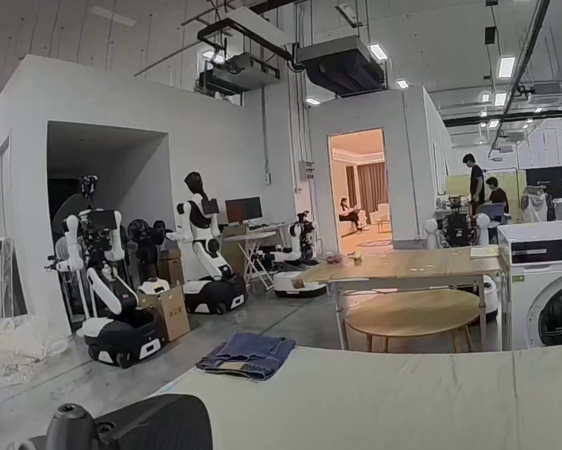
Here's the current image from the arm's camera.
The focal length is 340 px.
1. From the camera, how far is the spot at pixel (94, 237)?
The depth is 281.4 centimeters.
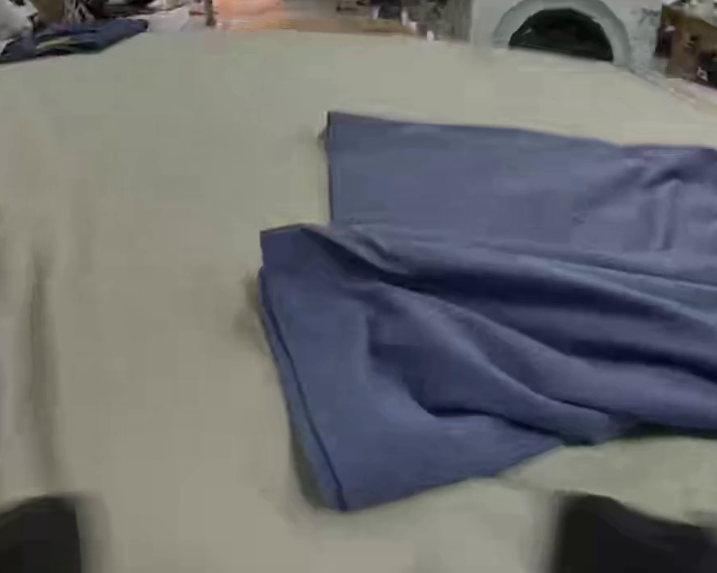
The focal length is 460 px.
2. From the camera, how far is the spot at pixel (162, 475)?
The depth is 14.8 centimeters.
